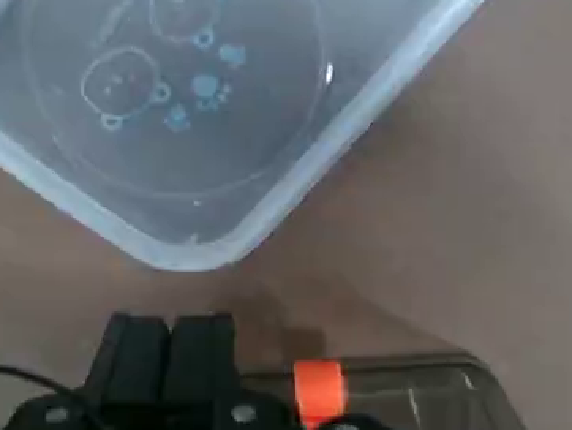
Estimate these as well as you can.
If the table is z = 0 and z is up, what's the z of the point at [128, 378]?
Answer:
It's 8.9 cm up.
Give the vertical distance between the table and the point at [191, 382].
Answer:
It's 8.9 cm up.
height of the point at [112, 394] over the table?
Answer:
Its height is 9.4 cm.
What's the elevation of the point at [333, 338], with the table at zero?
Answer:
It's 0.0 cm up.
